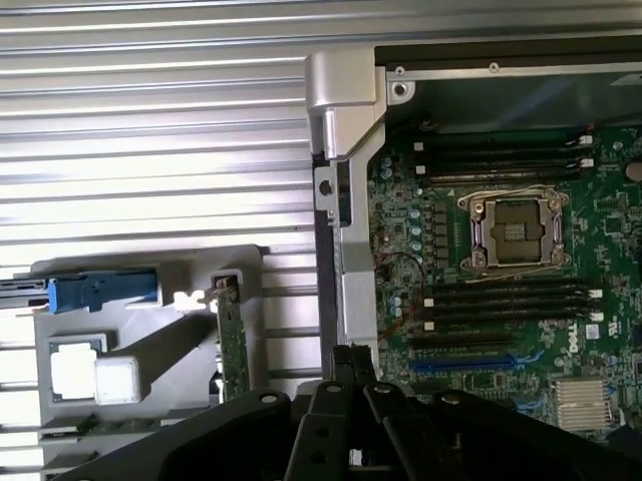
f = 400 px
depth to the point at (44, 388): 37cm
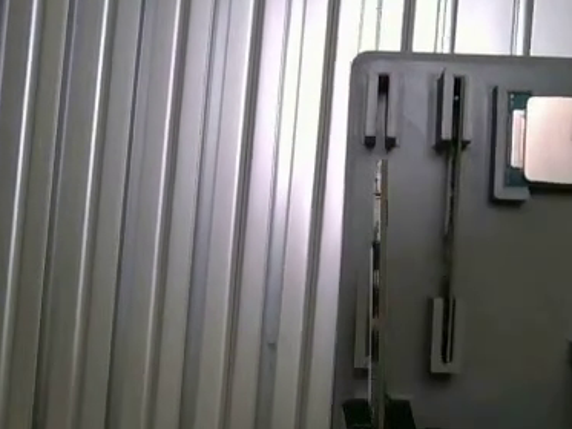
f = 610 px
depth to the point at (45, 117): 34cm
